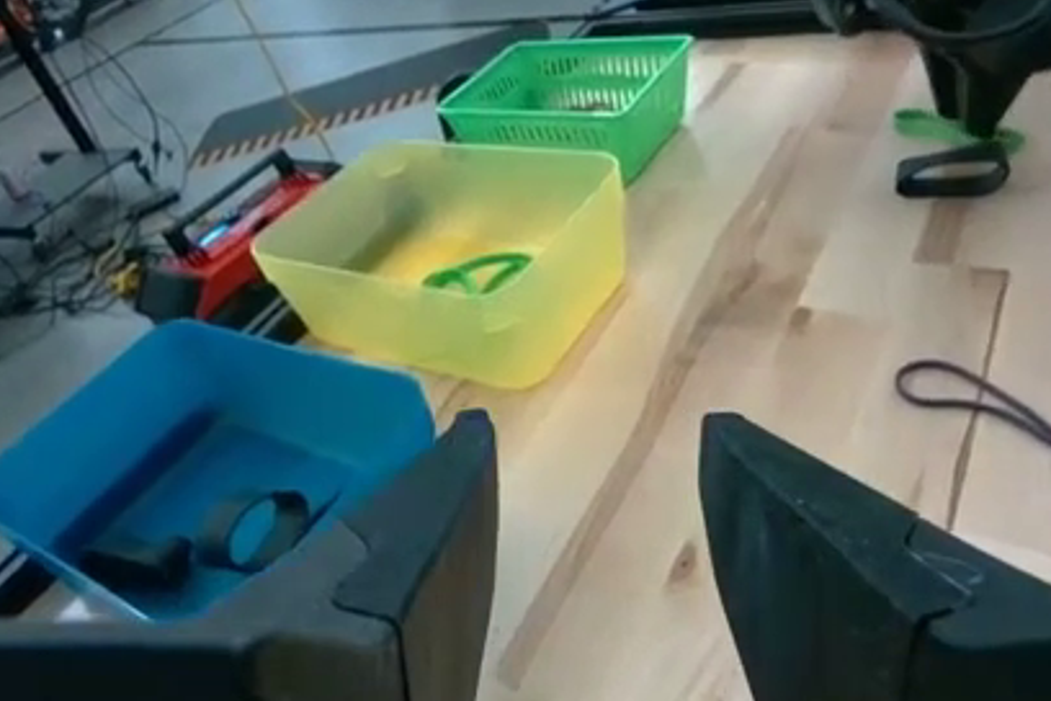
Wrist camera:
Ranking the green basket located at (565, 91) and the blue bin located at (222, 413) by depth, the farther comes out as the green basket.
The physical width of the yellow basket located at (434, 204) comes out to 20.4 cm.
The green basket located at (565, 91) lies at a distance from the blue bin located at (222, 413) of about 34.9 cm.
